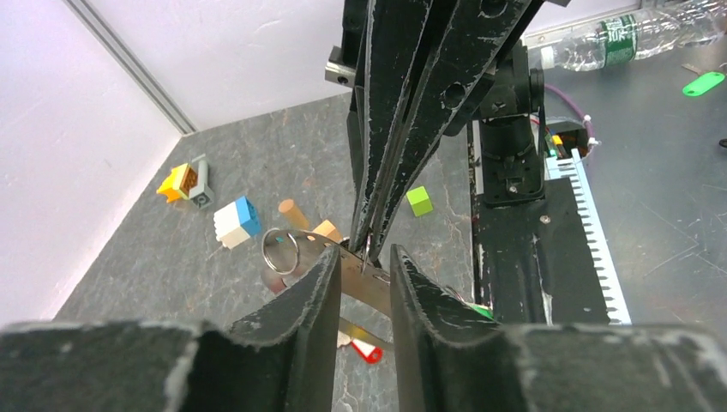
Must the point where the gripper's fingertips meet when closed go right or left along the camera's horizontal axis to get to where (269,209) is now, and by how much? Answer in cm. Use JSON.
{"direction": "left", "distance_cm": 16.2}

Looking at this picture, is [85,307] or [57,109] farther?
[57,109]

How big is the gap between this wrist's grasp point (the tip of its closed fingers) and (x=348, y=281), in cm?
2.7

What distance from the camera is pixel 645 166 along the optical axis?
1.372 ft

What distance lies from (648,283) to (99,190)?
0.92 m

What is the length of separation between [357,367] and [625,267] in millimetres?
284

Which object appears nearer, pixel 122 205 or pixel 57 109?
pixel 57 109

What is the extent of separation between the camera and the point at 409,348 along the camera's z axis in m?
0.08

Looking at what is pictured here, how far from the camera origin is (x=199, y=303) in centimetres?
52.8

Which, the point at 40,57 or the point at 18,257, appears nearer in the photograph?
the point at 18,257

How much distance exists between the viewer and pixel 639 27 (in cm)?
49.4

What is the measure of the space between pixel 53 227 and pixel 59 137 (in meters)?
0.17

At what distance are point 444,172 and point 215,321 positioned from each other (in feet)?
1.23

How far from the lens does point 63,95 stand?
70.9 cm

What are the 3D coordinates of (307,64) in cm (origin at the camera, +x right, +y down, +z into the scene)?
(-13.2, -30.3, 78.7)

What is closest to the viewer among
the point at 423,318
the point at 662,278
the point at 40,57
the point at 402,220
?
the point at 423,318

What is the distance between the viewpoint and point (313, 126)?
0.74 meters

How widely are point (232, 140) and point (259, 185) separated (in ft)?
0.70

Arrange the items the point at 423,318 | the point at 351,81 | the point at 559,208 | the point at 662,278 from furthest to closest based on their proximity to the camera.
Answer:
the point at 559,208, the point at 662,278, the point at 351,81, the point at 423,318

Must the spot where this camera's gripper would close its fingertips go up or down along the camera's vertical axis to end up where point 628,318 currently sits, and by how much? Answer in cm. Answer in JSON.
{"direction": "down", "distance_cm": 8.0}

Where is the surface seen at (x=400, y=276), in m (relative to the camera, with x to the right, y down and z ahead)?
(0.009, 0.021, 0.110)

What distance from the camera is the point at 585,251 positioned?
1.245ft

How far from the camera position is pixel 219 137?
33.61 inches

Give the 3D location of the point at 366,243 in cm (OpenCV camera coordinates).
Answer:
(-0.1, 1.6, 16.5)

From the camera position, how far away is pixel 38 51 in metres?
0.68

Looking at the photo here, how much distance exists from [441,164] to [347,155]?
0.17 metres

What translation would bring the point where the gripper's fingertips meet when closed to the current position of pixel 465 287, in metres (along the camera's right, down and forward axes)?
(0.106, 0.069, 0.253)
